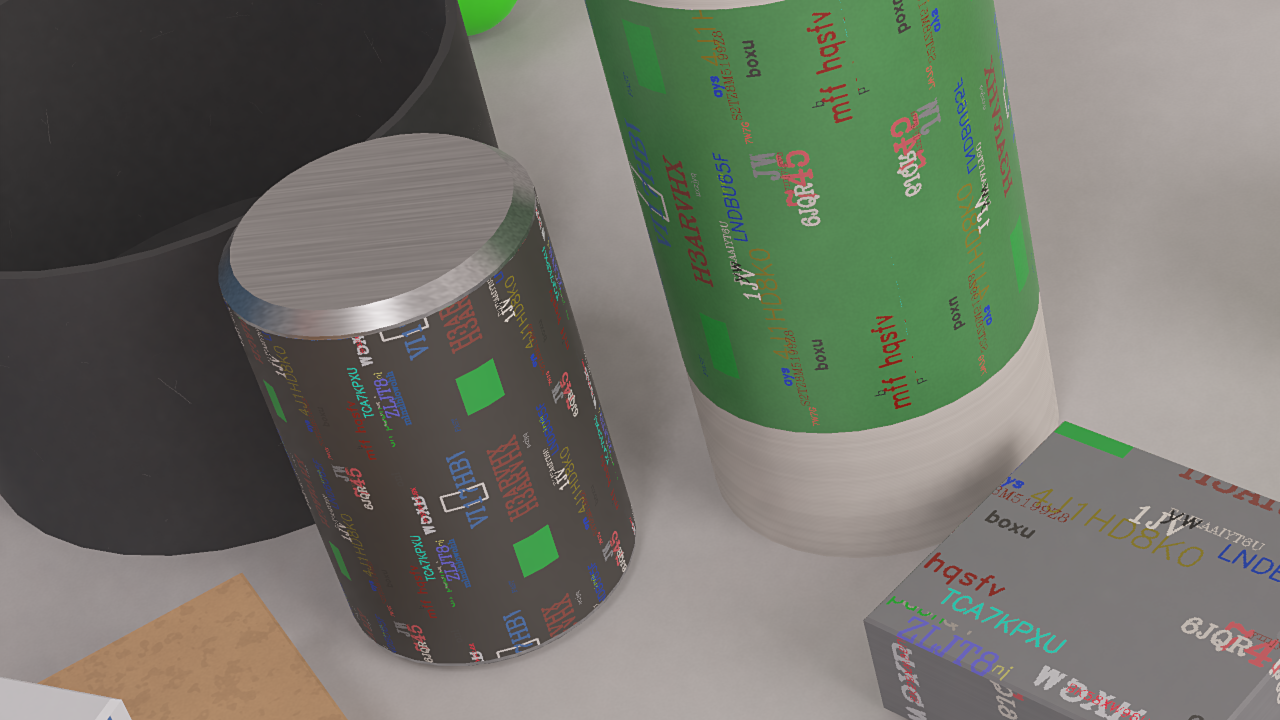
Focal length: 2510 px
* **depth of the can @ (433, 395) (m):** 0.55
* **camera range to point (538, 307) (m):** 0.56
* **range the can @ (433, 395) to point (378, 277) (m):** 0.03
* **larger camera distance point (1098, 693) or point (2, 37):** point (2, 37)
* **point (378, 277) depth (m):** 0.54
